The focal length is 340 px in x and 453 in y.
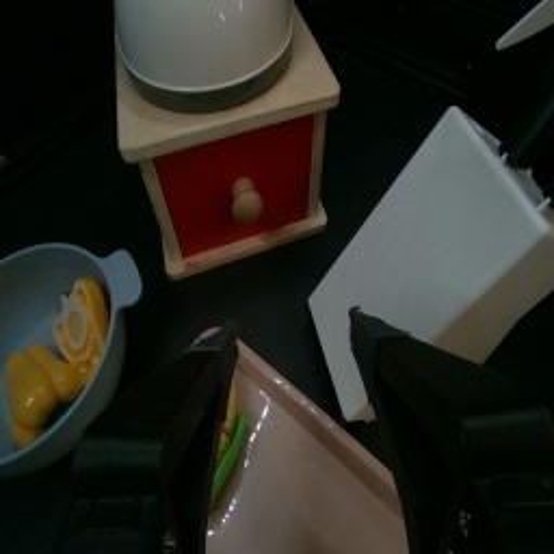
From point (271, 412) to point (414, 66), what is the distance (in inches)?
14.21

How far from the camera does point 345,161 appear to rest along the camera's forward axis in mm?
355

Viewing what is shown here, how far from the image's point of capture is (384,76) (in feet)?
1.386

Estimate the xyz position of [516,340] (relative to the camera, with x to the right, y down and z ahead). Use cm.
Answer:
(18.7, 3.6, 26.3)

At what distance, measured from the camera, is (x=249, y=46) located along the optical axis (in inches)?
8.19

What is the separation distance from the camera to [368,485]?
0.216m

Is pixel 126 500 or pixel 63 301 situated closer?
pixel 126 500

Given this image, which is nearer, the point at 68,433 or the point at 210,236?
the point at 68,433

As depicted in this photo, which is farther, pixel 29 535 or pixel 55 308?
pixel 55 308

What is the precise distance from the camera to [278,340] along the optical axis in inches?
10.50

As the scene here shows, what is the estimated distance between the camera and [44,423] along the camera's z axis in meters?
0.219

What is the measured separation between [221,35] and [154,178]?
83mm

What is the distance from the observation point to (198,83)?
20.8 centimetres

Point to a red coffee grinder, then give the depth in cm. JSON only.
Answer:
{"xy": [226, 141], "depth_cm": 23.2}

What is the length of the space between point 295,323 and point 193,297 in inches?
3.43

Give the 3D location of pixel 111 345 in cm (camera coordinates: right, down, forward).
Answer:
(-10.4, 3.1, 21.1)

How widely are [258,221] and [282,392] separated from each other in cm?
11.1

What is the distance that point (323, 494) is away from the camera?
217 mm

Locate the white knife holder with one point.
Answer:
(431, 239)
